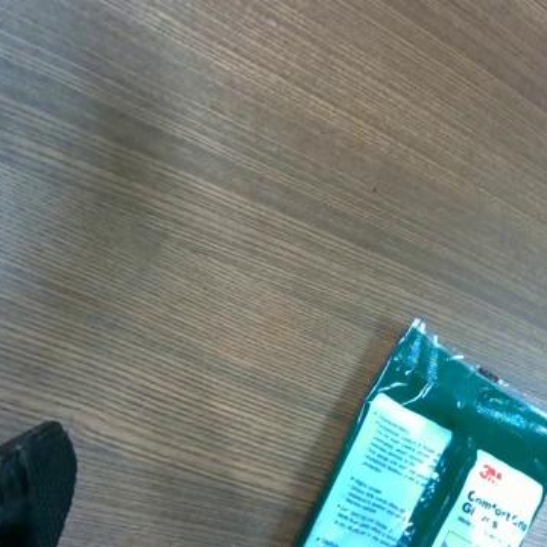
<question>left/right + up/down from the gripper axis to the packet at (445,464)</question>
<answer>right 65 mm, down 144 mm</answer>
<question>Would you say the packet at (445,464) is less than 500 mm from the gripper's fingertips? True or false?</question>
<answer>true</answer>
